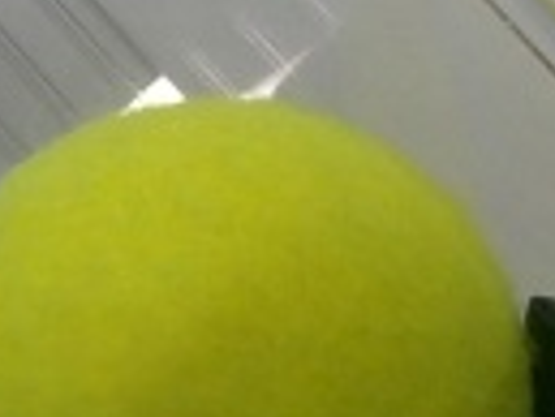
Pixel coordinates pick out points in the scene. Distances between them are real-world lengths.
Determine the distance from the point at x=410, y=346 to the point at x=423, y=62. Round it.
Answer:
That's roughly 10 cm.
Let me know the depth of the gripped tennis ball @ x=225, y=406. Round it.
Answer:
Roughly 7 cm.
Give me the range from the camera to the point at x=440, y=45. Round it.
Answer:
Close to 17 cm.
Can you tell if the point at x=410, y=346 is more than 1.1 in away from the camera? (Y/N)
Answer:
Y
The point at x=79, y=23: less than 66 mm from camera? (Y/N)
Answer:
N
